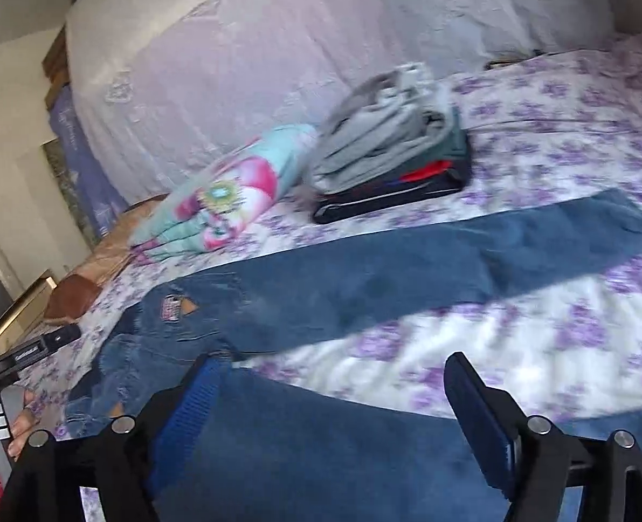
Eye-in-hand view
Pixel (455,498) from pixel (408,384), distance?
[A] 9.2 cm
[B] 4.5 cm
[A] 9.2 cm

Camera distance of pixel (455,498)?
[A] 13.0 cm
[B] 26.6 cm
[A] 13.0 cm

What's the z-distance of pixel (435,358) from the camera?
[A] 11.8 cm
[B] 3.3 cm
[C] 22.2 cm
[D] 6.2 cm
[C] 22.2 cm

